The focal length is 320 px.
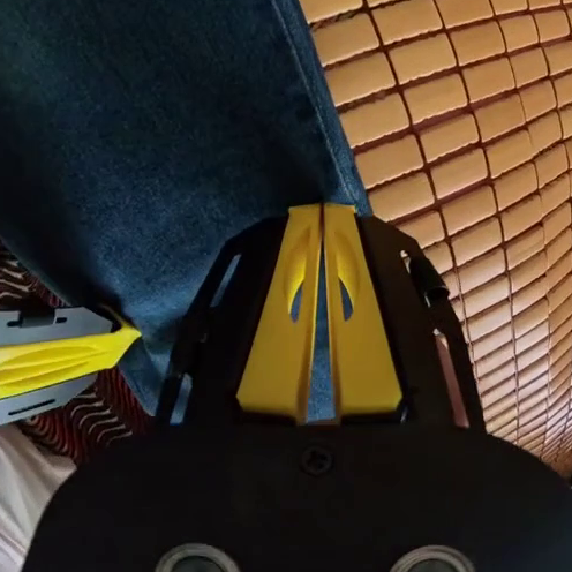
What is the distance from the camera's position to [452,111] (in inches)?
5.89

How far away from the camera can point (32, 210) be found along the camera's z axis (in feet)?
0.508

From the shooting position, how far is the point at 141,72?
0.124 m

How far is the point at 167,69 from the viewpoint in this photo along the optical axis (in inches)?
4.92

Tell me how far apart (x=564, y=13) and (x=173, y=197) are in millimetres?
296

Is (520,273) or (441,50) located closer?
(441,50)

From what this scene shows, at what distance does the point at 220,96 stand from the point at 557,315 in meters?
0.307

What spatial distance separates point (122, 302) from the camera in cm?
18.4

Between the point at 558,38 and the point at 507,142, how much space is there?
0.099 m

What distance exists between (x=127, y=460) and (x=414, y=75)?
0.639 feet

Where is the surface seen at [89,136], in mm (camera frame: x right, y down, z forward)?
(-104, -70, 138)

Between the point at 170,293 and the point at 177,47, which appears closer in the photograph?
the point at 177,47

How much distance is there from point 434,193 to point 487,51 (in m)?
0.096

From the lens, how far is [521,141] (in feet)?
0.513

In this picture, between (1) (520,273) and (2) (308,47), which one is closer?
(2) (308,47)

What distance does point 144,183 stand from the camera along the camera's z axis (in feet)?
0.497

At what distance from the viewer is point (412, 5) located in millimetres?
121

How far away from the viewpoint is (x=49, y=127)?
133mm

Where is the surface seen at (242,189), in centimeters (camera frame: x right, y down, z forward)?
(-2.2, -4.7, 15.6)

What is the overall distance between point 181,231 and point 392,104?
132 mm

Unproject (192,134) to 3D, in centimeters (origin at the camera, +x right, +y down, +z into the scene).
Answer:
(-4.7, -7.1, 14.1)
